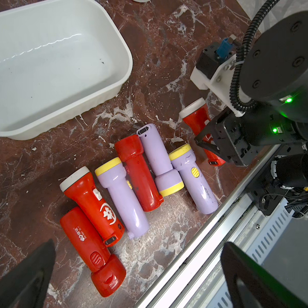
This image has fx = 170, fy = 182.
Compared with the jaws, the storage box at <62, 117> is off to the left.
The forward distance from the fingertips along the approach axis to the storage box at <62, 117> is 0.198 meters.
